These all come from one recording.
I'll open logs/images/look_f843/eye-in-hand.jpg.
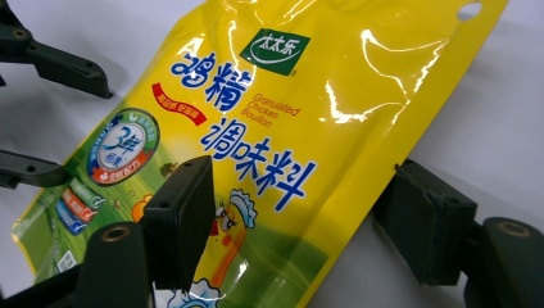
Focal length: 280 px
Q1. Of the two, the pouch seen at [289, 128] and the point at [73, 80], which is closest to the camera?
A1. the pouch seen at [289, 128]

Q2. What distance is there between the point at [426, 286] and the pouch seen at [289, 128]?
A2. ~7.3 cm

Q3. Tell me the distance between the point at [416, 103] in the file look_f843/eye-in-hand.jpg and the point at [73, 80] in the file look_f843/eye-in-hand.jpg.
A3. ~18.3 cm

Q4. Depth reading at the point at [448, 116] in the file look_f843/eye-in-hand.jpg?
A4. ~10.6 cm

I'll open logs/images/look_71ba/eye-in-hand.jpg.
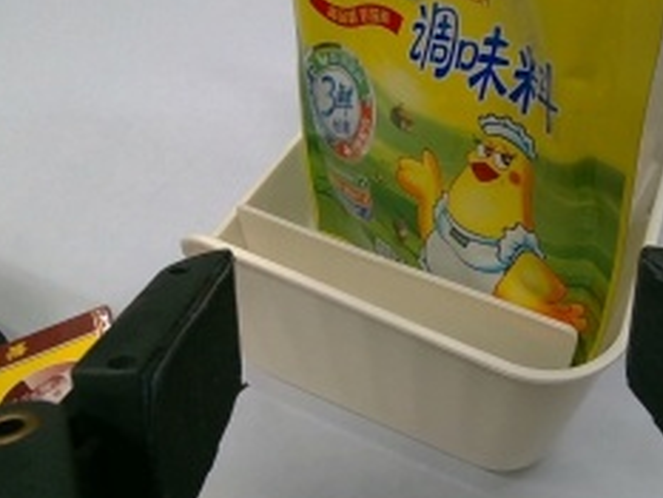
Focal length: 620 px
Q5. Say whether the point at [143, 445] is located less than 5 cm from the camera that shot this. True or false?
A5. false

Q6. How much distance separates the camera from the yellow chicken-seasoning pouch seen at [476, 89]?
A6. ~16.4 cm

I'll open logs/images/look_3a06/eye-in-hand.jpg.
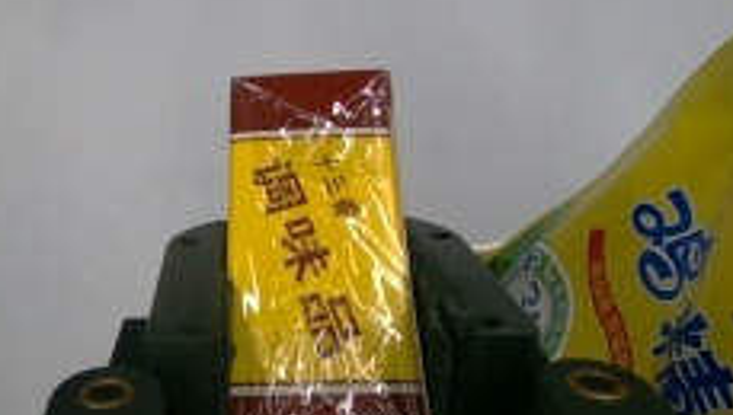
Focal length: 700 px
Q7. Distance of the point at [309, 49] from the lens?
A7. ~31.7 cm

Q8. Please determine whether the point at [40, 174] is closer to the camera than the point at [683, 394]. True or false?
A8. false

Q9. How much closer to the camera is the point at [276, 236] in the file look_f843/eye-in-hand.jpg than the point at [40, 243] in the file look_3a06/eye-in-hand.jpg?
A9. 16.6 cm

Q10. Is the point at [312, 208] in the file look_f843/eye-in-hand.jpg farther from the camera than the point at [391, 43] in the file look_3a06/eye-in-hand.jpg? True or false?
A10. false

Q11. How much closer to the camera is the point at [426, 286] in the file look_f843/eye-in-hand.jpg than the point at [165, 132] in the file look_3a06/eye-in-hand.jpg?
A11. 19.7 cm

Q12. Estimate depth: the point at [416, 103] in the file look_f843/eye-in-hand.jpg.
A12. ~9.4 cm

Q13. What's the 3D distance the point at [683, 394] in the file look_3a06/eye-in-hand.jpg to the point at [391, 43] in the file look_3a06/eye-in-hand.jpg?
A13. ~22.5 cm

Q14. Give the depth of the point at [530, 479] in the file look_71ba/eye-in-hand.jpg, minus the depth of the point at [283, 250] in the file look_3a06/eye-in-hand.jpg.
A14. 12.2 cm

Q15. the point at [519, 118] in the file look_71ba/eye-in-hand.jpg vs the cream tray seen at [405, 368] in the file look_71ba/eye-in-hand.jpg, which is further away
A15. the cream tray seen at [405, 368] in the file look_71ba/eye-in-hand.jpg

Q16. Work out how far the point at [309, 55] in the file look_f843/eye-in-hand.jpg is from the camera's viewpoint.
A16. ~11.9 cm

